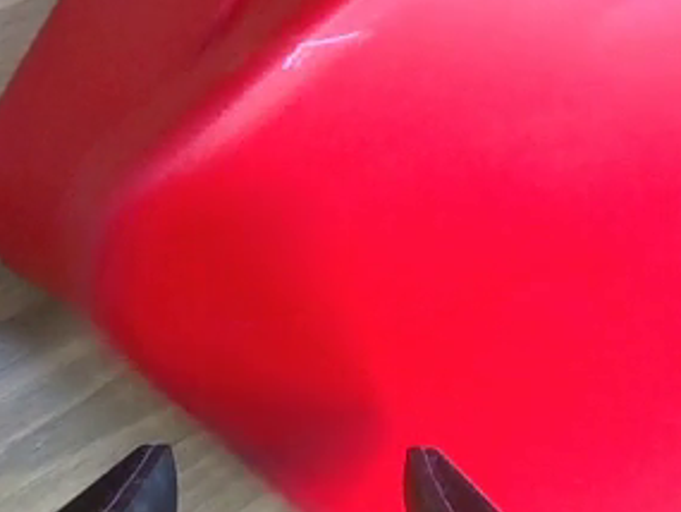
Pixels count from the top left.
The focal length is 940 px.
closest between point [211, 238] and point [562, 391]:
Point [211, 238].
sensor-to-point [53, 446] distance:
0.194 meters.
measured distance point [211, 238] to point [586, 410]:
0.091 meters.
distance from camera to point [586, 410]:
0.182 meters.
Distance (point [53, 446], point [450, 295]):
0.096 meters.
